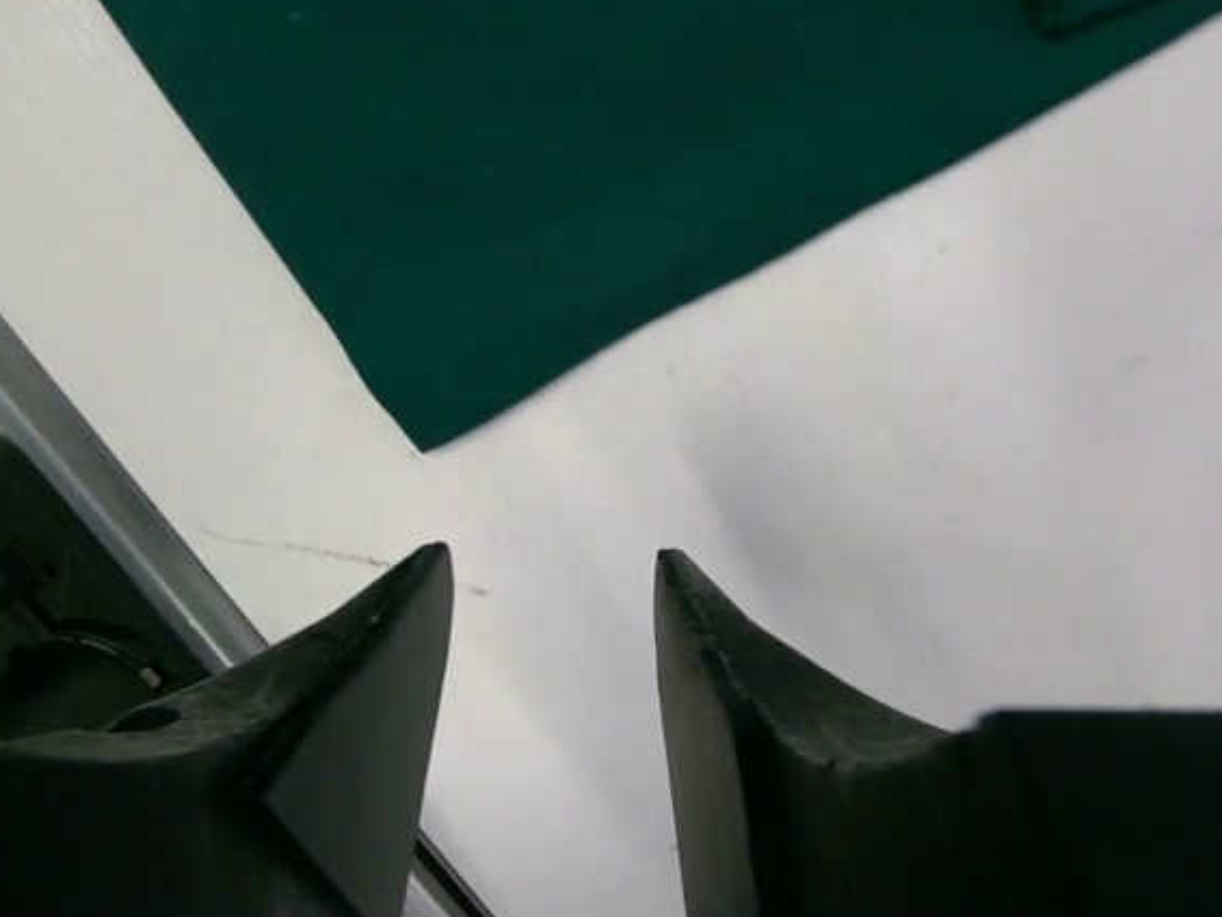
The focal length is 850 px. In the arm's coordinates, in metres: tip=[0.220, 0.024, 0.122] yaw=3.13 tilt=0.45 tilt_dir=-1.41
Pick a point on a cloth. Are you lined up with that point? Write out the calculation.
Cloth: at (502, 148)
Going straight down, the gripper lands at: (599, 353)
Error right in the picture ≈ -0.026 m
Error up in the picture ≈ 0.058 m
Picture right, in the arm's axes = (cos(yaw), sin(yaw)) = (cos(3.13), sin(3.13)) = (-1.000, 0.012)
Picture up, in the arm's axes = (-sin(yaw), cos(yaw)) = (-0.012, -1.000)
Move = error right × picture right + error up × picture up = -0.026 × (-1.000, 0.012) + 0.058 × (-0.012, -1.000) = (0.025, -0.058) m
Goal = tip + move = (0.220, 0.024) + (0.025, -0.058) = (0.245, -0.034) m
Length of the move = √(0.025² + (-0.058)²) = 0.063 m
Lined up (within 0.02 m)? 0.063 ≥ 0.02, so no
